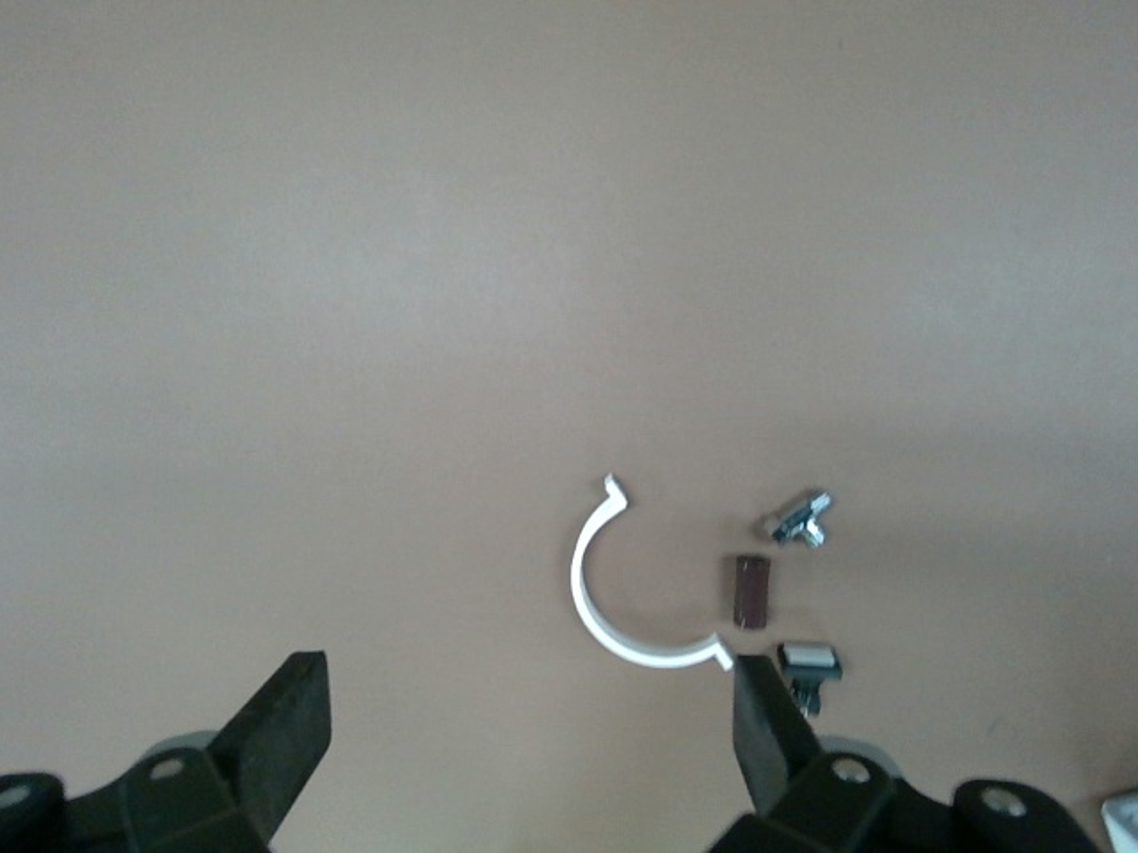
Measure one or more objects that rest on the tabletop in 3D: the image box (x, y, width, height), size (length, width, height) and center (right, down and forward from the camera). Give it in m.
1. dark brown cylinder: [734, 554, 38, 75], [0.062, 0.027, 0.026], [0.160, 0.144, 0.606] m
2. white curved plastic piece: [571, 474, 163, 198], [0.197, 0.095, 0.024], [0.056, 0.152, 0.619] m

